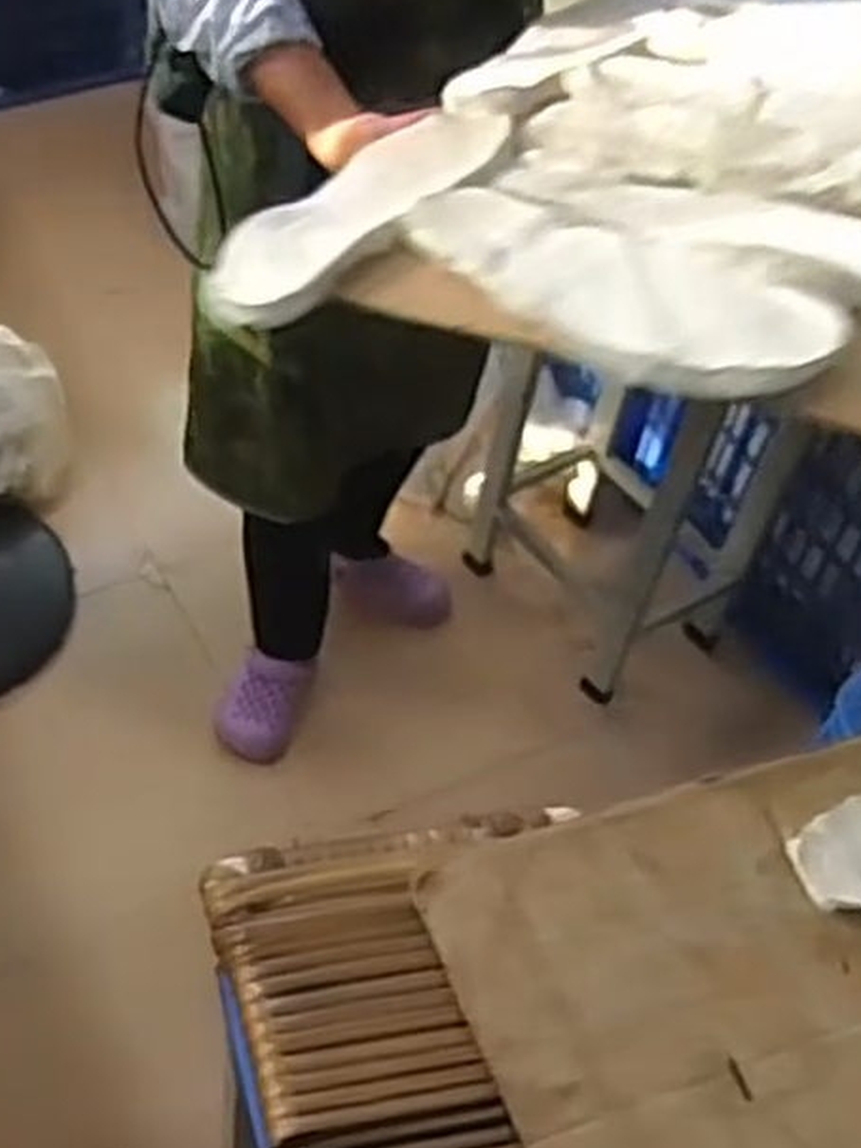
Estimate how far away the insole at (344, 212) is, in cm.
77.0
